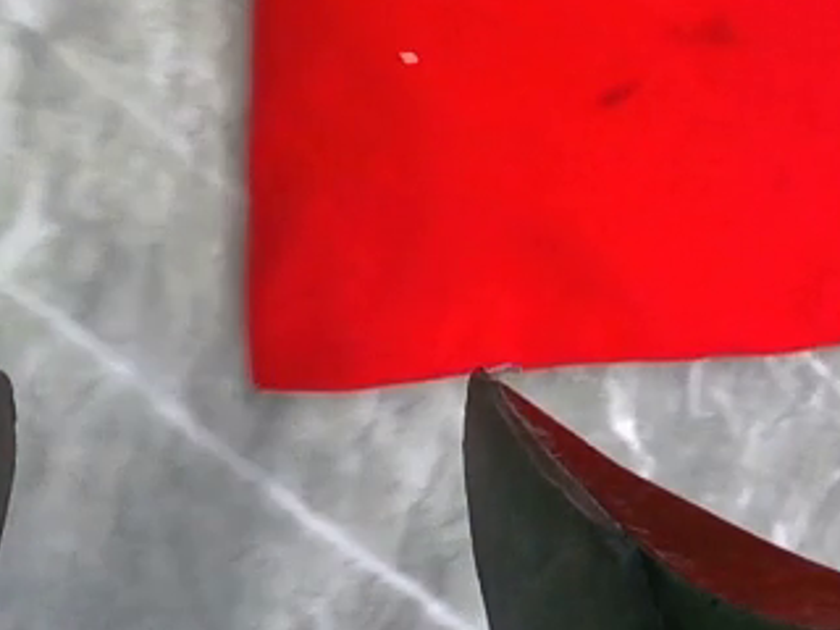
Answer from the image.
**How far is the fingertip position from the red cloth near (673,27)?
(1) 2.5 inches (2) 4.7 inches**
(2)

